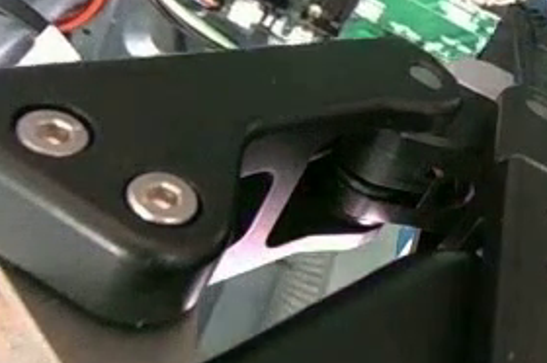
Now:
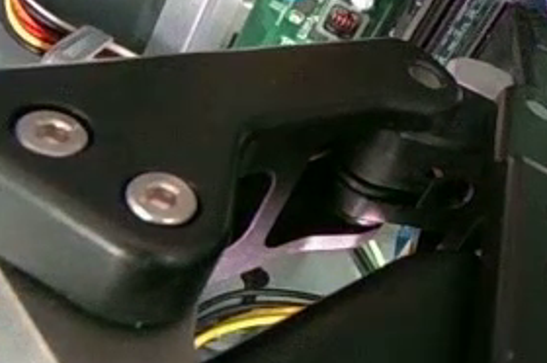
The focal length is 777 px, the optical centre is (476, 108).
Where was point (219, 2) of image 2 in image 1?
out of view
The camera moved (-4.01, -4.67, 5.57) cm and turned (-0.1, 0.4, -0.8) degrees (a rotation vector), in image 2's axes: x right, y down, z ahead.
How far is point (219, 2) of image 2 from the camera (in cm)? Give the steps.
In image 1: out of view, so can't triangulate
Depth ~ 21.3 cm
